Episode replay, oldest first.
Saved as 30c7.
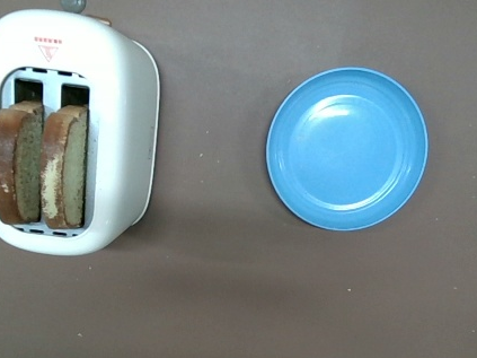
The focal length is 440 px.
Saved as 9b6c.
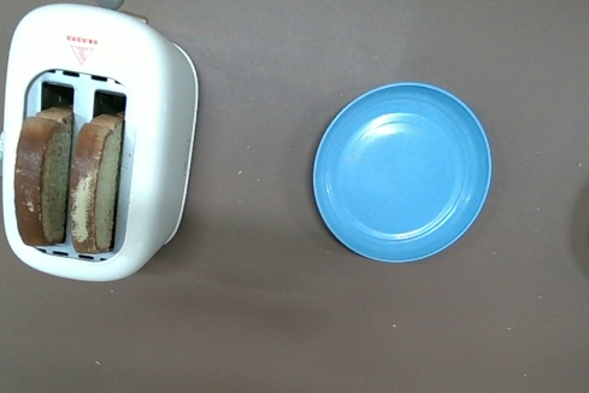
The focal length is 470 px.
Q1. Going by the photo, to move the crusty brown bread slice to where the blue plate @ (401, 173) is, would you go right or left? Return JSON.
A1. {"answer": "right"}

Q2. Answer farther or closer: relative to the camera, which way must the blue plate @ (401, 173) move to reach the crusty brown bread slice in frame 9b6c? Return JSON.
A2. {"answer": "closer"}

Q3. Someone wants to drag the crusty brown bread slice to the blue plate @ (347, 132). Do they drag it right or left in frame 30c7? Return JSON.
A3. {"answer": "right"}

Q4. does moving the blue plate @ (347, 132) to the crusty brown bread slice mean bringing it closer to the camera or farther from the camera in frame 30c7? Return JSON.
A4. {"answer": "closer"}

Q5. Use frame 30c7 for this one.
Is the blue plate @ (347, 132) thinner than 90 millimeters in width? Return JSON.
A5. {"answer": false}

